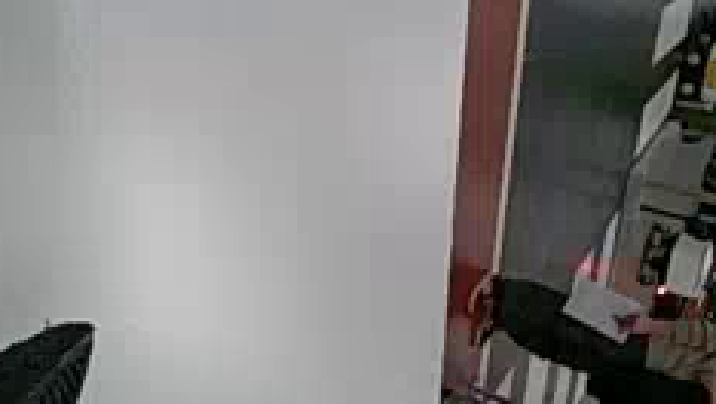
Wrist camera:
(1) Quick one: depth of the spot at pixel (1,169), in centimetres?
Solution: Roughly 25.5 cm.
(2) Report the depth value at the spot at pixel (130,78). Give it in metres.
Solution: Roughly 0.291 m.
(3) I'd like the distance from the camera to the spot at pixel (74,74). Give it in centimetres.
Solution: Roughly 26.9 cm.
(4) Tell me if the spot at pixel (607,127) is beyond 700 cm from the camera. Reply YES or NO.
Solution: NO.
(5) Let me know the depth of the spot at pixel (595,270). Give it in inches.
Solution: Roughly 214.0 in.
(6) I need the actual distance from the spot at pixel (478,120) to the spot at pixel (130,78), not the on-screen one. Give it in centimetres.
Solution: Roughly 272.5 cm.
